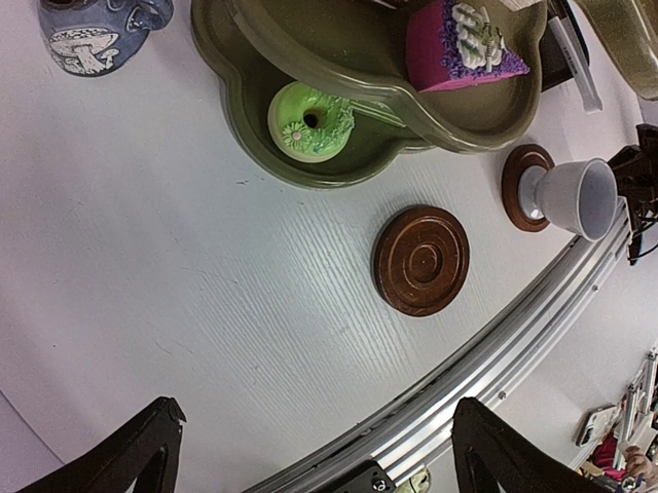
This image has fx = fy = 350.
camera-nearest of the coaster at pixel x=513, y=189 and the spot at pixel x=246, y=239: the spot at pixel x=246, y=239
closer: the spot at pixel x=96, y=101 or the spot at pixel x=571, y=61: the spot at pixel x=96, y=101
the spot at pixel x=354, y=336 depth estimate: 12.8 inches
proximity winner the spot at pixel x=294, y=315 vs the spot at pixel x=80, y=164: the spot at pixel x=80, y=164
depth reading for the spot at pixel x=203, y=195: 10.7 inches
